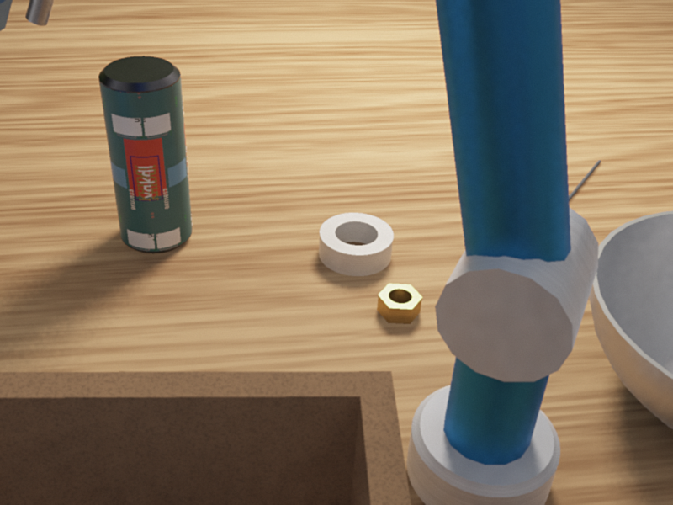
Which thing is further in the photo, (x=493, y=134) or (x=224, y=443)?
(x=493, y=134)

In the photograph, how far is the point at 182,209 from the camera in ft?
1.866

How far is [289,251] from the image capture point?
0.589 m

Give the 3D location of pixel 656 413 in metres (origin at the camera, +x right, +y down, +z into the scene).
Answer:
(0.173, 0.087, 0.427)

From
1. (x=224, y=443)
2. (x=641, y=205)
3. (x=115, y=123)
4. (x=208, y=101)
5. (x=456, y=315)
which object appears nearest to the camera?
(x=224, y=443)

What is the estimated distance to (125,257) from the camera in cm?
57.4

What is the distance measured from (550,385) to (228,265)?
238mm

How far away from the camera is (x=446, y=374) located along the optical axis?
491 millimetres

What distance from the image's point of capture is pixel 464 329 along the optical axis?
338 mm

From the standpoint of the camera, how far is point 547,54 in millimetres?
283

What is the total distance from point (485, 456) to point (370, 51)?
2.049 feet

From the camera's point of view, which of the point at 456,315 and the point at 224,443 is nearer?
the point at 224,443

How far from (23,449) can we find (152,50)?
71.4cm

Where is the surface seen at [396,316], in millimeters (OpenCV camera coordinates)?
(40, 43, 524)

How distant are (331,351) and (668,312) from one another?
0.228 m

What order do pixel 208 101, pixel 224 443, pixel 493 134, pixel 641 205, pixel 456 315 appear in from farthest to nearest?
pixel 208 101, pixel 641 205, pixel 456 315, pixel 493 134, pixel 224 443

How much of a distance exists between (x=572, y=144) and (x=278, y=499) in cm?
57.1

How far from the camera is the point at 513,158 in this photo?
298 millimetres

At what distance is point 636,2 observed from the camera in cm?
110.8

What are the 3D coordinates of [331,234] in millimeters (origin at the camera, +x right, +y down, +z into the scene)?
(-3, -13, 576)

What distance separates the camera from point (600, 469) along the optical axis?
1.432 feet

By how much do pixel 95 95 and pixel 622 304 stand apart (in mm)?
544

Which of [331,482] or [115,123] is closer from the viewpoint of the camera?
[331,482]
